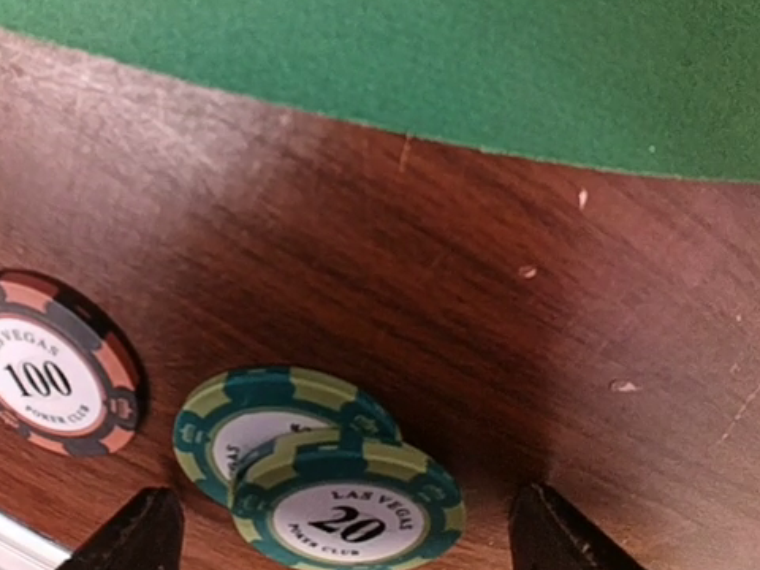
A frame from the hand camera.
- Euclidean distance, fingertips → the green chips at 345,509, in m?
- ~0.016m
